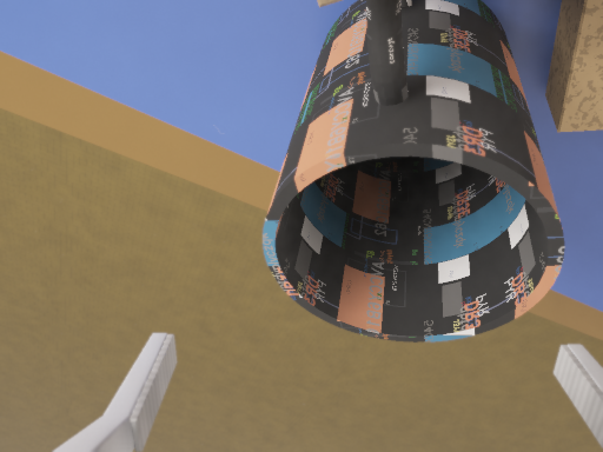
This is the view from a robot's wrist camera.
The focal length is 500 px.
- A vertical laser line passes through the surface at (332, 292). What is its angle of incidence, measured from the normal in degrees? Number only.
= 90
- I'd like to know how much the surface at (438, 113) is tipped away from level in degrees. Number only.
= 90
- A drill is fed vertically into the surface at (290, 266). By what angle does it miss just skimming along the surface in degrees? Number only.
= 0
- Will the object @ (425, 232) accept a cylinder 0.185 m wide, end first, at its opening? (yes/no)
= no
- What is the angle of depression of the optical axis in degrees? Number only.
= 44
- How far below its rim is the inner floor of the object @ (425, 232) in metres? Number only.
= 0.123
